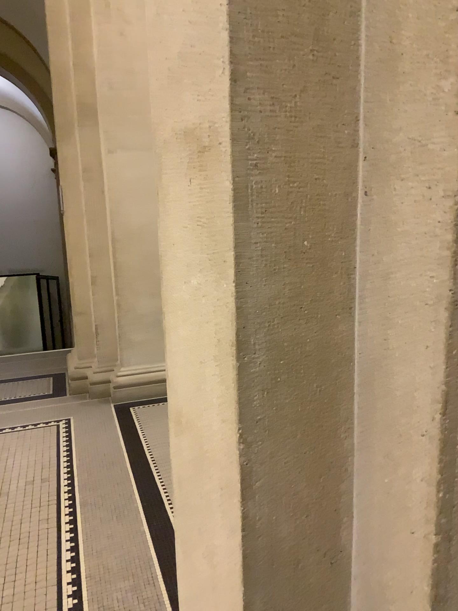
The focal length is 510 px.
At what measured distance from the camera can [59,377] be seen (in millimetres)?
4961

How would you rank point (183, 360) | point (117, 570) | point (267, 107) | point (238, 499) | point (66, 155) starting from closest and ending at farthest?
point (267, 107), point (238, 499), point (183, 360), point (117, 570), point (66, 155)

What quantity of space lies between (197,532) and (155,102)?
853 millimetres

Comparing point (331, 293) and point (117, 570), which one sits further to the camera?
point (117, 570)

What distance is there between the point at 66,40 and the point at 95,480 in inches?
128

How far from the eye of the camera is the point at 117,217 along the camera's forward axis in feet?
13.7

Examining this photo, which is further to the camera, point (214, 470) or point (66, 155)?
point (66, 155)

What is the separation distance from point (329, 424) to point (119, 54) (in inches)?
153

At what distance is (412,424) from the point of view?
629mm

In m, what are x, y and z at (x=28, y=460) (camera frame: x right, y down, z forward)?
(-1.29, 1.05, 3.28)

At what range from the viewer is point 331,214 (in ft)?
2.29

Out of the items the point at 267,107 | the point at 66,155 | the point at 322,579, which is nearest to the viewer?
the point at 267,107

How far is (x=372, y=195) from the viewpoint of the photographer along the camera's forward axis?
67cm

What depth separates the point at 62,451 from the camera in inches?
134

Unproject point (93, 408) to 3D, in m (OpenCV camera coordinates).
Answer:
(-1.11, 0.90, 4.17)

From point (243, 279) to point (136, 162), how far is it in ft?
12.0

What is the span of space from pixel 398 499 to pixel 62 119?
163 inches

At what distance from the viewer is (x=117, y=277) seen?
424 centimetres

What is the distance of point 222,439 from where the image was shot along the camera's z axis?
0.78m

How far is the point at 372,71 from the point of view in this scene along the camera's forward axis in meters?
0.64

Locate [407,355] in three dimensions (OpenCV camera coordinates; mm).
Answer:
(222, 70, 626)

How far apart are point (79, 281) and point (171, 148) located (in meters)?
3.61

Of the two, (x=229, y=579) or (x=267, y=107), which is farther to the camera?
(x=229, y=579)
